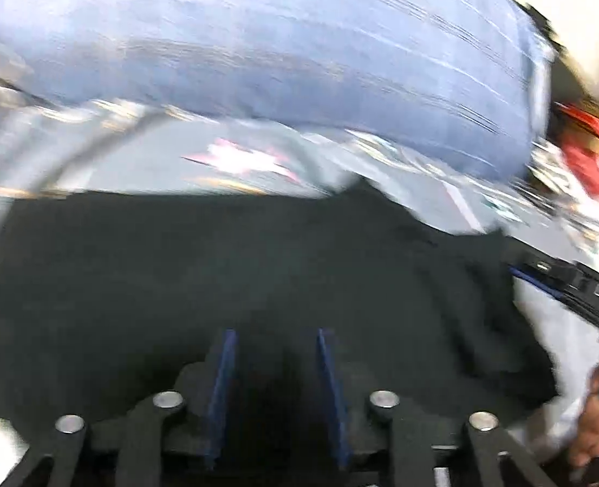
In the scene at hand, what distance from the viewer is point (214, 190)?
0.860 ft

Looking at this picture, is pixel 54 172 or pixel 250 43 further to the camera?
pixel 250 43

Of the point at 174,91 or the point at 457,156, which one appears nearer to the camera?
the point at 174,91

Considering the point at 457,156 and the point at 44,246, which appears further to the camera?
the point at 457,156

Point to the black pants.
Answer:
(194, 284)

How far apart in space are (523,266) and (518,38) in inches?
28.76

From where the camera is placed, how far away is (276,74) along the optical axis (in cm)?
42.1

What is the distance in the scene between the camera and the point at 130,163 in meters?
0.258

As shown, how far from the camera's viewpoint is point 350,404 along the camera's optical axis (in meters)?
0.078

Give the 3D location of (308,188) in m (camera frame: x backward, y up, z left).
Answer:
(-0.307, 0.051, -0.009)

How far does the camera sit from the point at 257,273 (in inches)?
6.94

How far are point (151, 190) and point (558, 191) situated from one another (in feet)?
2.836

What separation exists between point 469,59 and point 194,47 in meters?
0.507

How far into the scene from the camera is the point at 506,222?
1.444 feet

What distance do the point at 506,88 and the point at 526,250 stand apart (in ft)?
2.050

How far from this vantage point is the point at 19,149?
0.705 feet

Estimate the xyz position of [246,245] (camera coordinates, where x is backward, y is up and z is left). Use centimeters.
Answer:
(-19.0, -0.1, 3.0)

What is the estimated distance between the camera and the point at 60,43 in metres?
0.282
